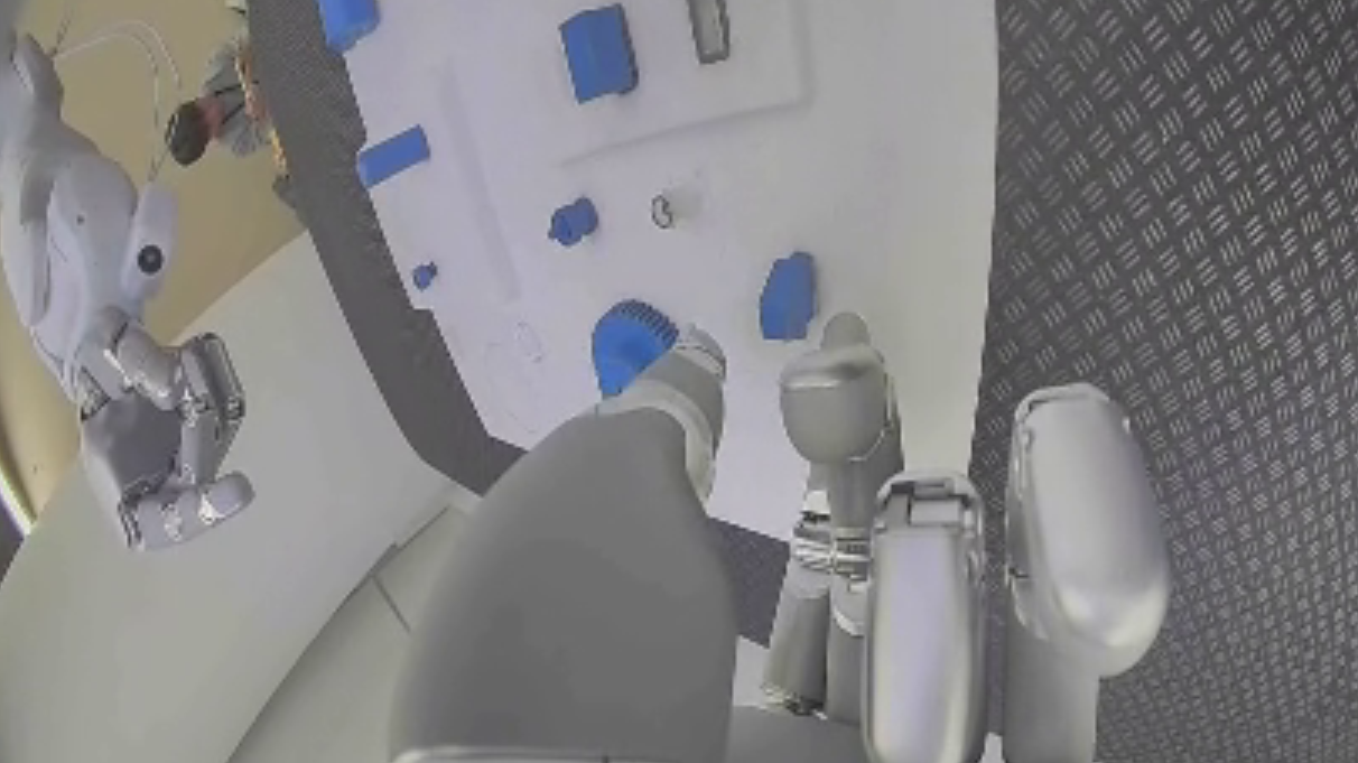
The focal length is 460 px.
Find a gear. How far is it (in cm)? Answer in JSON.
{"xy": [633, 347], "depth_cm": 18.2}
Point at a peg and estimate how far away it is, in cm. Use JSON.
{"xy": [794, 297], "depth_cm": 13.3}
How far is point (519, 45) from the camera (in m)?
0.14
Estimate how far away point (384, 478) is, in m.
1.03
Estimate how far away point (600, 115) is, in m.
0.14
